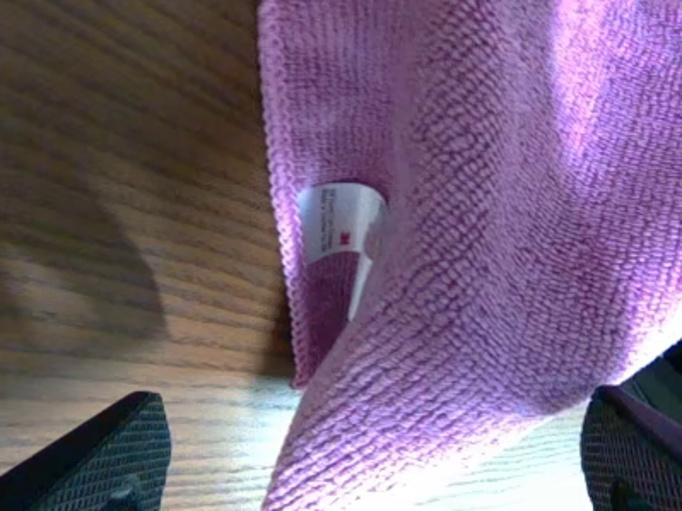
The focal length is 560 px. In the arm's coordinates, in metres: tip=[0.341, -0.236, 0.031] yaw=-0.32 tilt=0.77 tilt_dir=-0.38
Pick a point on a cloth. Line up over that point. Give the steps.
Cloth: pixel (597, 93)
Spot straight below the gripper: (359, 416)
Offset right in the picture ~ 0.070 m
Offset up in the picture ~ 0.042 m
Picture right, in the arm's axes = (cos(yaw), sin(yaw)) = (cos(-0.32), sin(-0.32)) = (0.949, -0.315)
Picture up, in the arm's axes = (-sin(yaw), cos(yaw)) = (0.315, 0.949)
Move = offset right * picture right + offset up * picture up = 0.070 * (0.949, -0.315) + 0.042 * (0.315, 0.949) = (0.080, 0.018) m
New position = tip + move = (0.341, -0.236) + (0.080, 0.018) = (0.421, -0.218) m
Distance to move = sqrt(0.080**2 + 0.018**2) = 0.082 m
Lined up to begin with (within 0.02 m)? 0.082 >= 0.02, so no
